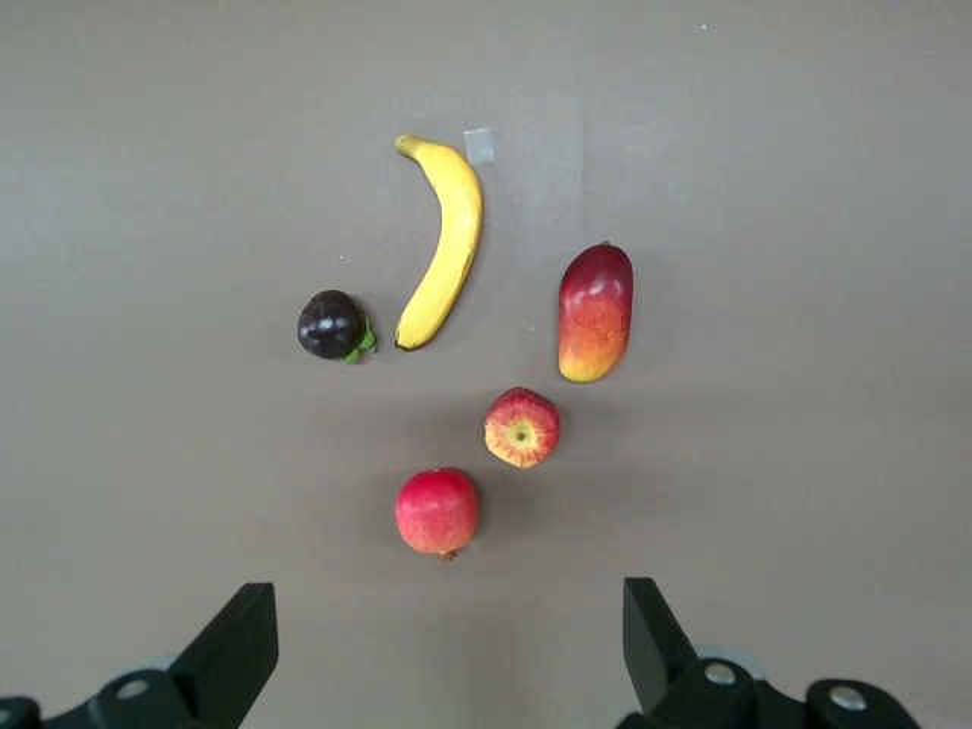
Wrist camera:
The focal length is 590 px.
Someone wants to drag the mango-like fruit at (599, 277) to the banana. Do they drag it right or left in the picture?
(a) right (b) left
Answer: b
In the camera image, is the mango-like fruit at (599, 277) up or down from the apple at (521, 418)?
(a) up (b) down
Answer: a
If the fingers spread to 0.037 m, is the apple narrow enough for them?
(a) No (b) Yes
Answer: a
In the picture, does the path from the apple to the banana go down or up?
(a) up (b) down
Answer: a
